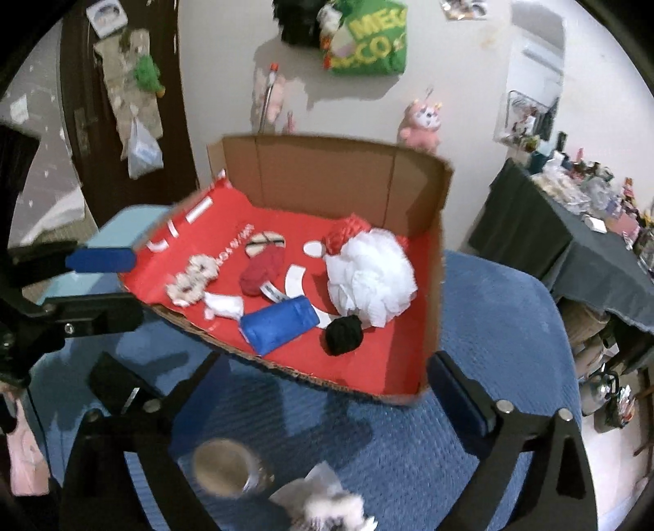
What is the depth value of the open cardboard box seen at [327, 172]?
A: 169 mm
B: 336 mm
B: 336 mm
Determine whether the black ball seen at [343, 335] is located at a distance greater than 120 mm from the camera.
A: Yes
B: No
A: Yes
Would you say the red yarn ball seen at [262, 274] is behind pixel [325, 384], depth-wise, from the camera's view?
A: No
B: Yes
B: Yes
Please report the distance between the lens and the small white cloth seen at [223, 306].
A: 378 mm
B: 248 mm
B: 248 mm
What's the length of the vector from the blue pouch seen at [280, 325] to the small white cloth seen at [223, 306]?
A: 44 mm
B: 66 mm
B: 66 mm
